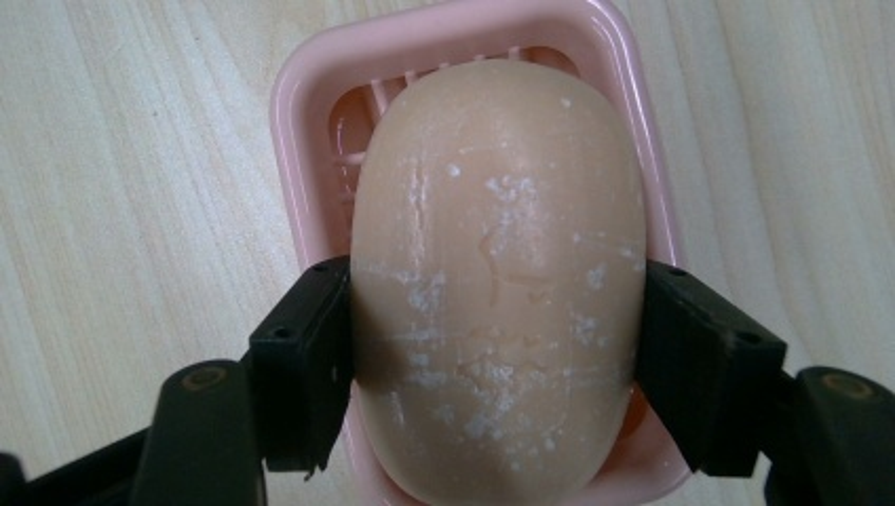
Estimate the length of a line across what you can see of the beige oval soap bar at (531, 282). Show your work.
True span ≈ 4.8 cm
Edge pixels: (353, 282), (642, 282)
Span in the image = 642 - 353 = 289 px
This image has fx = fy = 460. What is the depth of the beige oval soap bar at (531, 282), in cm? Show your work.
Distance = focal length · true span / span in the image = 460 · 4.8 / 289 = 7.6 cm
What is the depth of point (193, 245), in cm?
13.9
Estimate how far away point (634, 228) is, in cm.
7.5
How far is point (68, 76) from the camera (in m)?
0.14
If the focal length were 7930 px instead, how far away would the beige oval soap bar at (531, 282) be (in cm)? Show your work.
Distance = focal length · true span / span in the image = 7930 · 4.8 / 289 = 131.7 cm
